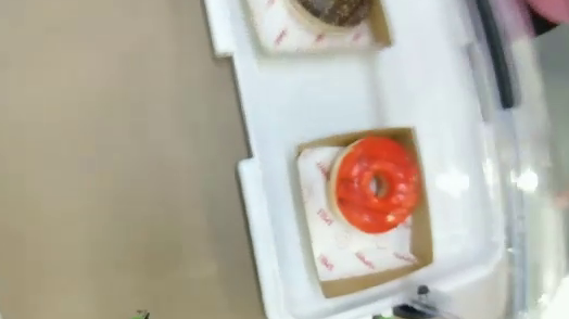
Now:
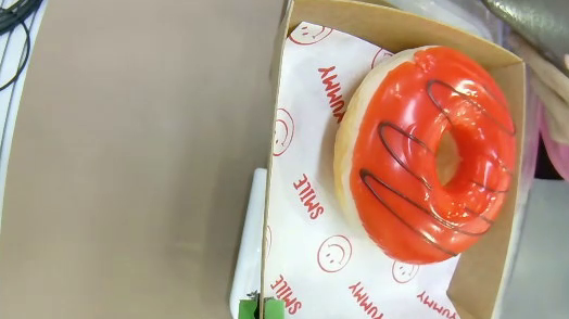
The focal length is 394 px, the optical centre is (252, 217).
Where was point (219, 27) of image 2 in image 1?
[140, 29]
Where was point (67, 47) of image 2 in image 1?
out of view
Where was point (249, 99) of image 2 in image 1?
[201, 90]
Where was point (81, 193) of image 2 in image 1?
[66, 258]
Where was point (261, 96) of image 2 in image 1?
[212, 81]
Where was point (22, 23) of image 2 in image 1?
out of view
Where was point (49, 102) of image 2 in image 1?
out of view
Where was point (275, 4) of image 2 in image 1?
out of view
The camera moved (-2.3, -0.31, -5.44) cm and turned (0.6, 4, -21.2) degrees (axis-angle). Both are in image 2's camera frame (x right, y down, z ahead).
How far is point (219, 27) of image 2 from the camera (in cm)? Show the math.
In image 1: (140, 29)
Lens distortion: too large to triangulate
Estimated depth ≈ 38.3 cm
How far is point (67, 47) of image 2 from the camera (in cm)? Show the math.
In image 1: out of view, so can't triangulate
Estimated depth ≈ 34.7 cm
